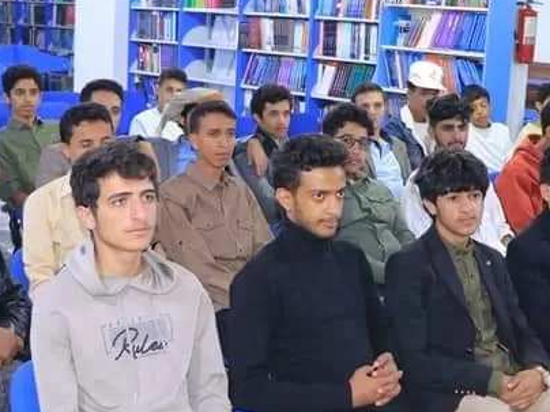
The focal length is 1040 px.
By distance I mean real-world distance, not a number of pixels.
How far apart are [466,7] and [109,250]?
5.63 m

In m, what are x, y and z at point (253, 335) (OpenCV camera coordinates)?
(-0.05, 0.31, 2.46)

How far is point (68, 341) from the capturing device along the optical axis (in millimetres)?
2177

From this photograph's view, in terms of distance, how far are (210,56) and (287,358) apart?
25.7ft

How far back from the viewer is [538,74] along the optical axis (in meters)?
12.2

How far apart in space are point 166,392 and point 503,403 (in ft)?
3.40

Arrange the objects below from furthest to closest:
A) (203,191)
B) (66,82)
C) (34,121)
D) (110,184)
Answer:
(66,82) > (34,121) > (203,191) > (110,184)

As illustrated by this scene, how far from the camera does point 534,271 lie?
3059 mm

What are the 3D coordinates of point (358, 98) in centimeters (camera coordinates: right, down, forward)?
(44, -57, 553)

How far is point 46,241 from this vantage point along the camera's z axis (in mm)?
3389

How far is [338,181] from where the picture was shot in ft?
8.61

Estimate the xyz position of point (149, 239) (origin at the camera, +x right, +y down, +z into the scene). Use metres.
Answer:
(-0.28, 0.08, 2.29)

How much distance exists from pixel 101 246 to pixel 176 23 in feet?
26.6

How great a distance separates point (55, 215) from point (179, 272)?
3.78 feet

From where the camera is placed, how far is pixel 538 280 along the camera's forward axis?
305cm

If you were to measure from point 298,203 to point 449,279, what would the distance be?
1.59ft

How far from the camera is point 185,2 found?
10.0m

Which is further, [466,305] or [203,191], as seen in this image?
[203,191]

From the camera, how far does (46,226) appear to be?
3.40m

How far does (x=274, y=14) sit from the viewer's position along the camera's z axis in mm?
9167

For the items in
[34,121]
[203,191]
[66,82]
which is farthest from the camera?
[66,82]

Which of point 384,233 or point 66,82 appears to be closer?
point 384,233
